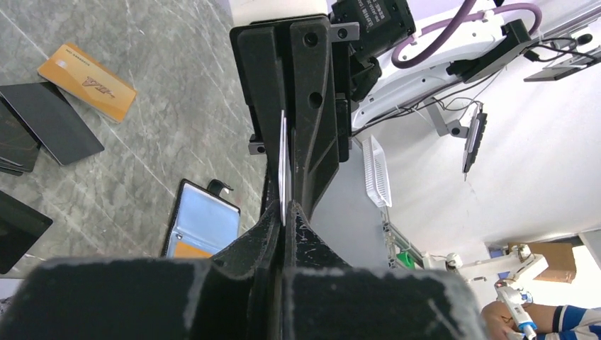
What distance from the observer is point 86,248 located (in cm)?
28.6

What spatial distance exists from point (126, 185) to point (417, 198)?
159.5 cm

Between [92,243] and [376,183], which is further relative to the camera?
[376,183]

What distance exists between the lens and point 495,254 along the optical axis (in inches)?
87.65

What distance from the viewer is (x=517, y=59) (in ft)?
3.08

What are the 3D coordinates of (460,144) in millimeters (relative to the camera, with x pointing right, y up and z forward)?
(687, 116, 1302)

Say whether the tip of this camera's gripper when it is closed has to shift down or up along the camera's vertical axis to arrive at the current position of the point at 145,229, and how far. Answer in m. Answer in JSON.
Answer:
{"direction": "down", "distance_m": 0.047}

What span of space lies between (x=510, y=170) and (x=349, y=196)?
1.09 meters

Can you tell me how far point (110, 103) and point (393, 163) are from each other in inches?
49.22

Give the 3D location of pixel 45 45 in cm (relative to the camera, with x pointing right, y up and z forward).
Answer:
(-27.5, 13.6, 32.6)

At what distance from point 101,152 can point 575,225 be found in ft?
8.71

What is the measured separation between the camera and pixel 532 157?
137.9cm

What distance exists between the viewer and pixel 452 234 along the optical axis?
2.10 meters

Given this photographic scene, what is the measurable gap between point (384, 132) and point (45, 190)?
114.0 centimetres

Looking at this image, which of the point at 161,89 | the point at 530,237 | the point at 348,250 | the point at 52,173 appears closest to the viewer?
the point at 52,173

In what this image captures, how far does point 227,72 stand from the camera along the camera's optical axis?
587mm

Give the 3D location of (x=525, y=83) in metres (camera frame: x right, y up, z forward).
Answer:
(0.766, 0.298, 1.026)

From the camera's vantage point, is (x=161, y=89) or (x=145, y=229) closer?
(x=145, y=229)

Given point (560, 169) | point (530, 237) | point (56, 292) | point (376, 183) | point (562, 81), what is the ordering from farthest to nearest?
point (530, 237) > point (560, 169) > point (562, 81) > point (376, 183) > point (56, 292)

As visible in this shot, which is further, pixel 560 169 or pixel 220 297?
pixel 560 169

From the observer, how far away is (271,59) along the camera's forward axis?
6.86 inches

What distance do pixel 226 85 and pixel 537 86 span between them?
1.07 metres

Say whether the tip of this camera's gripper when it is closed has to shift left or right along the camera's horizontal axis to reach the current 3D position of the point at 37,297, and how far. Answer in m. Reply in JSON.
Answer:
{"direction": "left", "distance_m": 0.021}

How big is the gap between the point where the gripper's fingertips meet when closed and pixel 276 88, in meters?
0.07

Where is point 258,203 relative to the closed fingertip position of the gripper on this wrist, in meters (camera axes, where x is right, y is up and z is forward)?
(-0.063, -0.036, 0.364)

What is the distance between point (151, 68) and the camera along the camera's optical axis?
17.12 inches

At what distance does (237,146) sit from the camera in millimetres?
524
